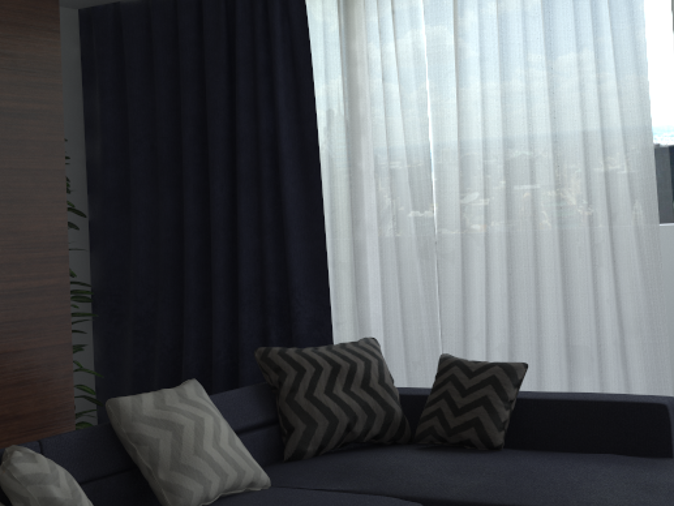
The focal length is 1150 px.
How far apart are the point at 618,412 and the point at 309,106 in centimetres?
231

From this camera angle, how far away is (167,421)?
3971 mm

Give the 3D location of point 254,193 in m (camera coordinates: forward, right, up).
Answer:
(6.06, -0.43, 0.31)

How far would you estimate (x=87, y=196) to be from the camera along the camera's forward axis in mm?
6690

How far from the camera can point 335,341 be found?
19.4 ft

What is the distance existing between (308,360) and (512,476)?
1087 mm

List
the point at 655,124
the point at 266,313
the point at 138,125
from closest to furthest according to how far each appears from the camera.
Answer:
the point at 655,124
the point at 266,313
the point at 138,125

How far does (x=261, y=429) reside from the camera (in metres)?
4.66

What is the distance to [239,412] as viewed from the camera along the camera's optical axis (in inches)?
181

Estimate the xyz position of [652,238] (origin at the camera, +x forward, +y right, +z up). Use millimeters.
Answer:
(4984, 1381, 65)

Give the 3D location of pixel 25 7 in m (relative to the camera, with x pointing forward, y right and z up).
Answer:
(4.96, -1.34, 1.06)

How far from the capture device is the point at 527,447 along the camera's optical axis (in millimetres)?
4655

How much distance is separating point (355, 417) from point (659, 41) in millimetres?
2127

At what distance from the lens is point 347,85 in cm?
574

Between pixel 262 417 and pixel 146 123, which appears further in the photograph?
pixel 146 123

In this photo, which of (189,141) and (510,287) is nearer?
(510,287)

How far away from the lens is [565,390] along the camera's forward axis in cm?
526

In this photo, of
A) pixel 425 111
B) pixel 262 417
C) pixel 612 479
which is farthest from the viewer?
pixel 425 111

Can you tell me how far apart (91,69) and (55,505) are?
3.83 meters

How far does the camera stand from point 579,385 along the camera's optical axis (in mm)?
5193

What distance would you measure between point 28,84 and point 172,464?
195cm

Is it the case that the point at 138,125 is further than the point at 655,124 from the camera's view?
Yes

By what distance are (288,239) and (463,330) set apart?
1.05 m
